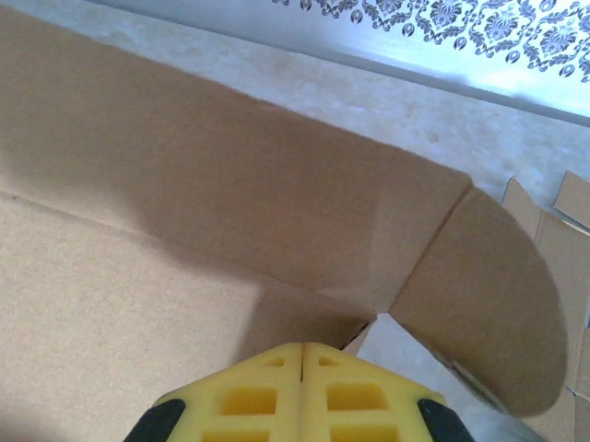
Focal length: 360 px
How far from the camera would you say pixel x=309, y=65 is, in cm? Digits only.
41.6
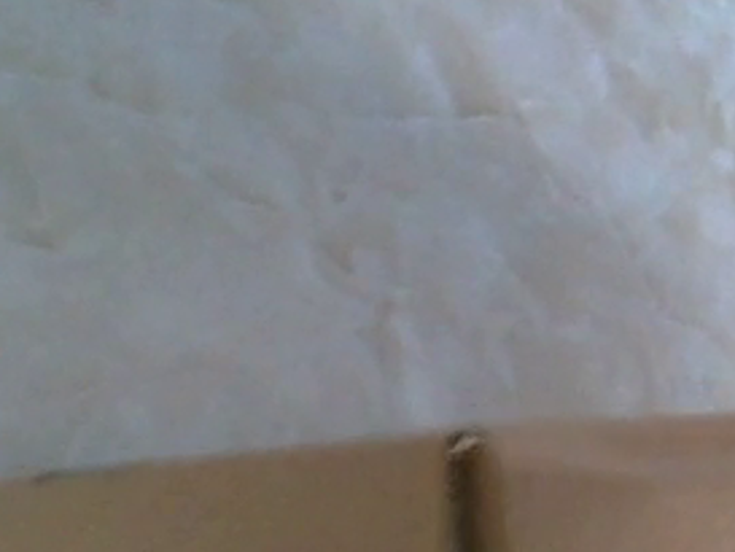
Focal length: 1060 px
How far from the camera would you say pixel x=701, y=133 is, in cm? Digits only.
43.9
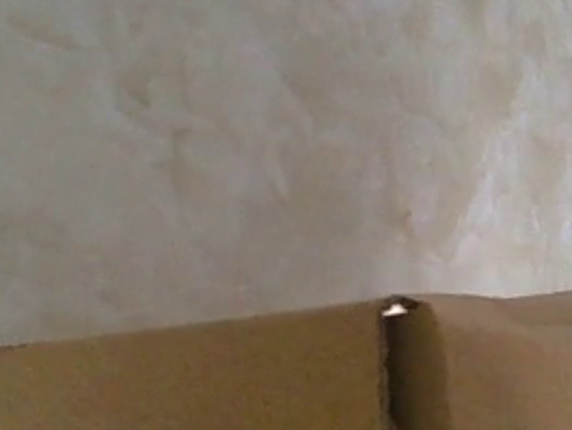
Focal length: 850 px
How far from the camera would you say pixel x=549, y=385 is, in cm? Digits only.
10.0
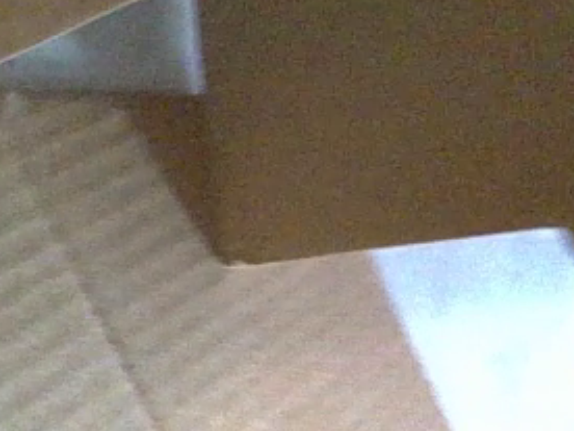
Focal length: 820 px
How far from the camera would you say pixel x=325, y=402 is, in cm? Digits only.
12.8
